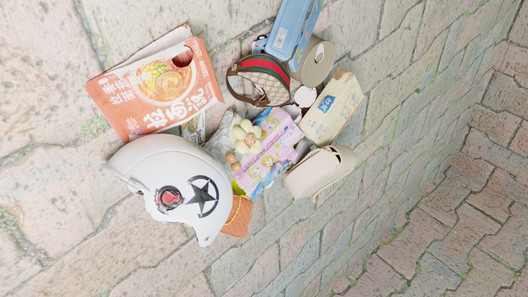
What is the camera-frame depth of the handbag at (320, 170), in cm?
112.6
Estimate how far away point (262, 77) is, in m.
0.84
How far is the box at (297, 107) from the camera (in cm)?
108.9
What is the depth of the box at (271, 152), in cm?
98.8
